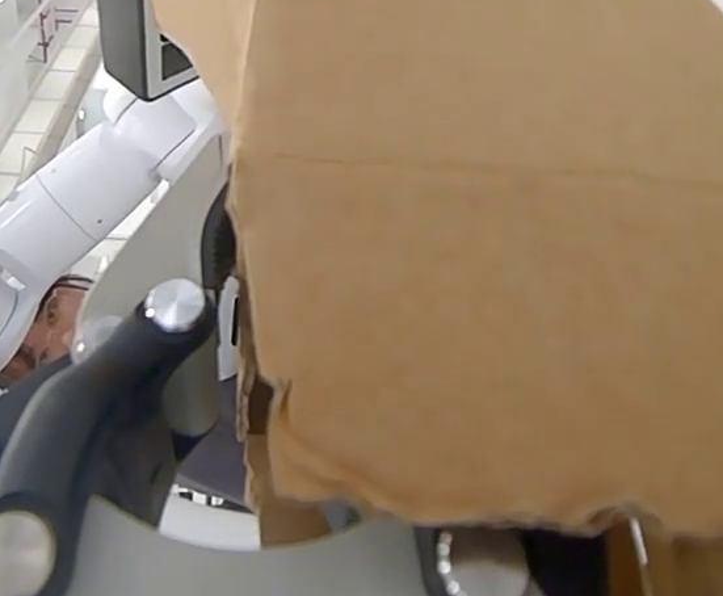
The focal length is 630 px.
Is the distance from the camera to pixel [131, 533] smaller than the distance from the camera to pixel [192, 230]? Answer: Yes.
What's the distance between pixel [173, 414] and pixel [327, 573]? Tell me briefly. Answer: Just about 3.1 cm.
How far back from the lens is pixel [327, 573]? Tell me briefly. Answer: That's 6.7 cm.
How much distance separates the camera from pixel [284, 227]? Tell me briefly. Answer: 7.3 cm or so.
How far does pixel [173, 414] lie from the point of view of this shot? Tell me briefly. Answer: 8.6 cm.
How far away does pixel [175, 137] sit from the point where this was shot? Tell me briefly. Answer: I'd say 53.8 cm.
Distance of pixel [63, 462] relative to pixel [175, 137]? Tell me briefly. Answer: It's about 51.5 cm.
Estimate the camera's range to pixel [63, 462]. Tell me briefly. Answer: It's roughly 6.8 cm from the lens.
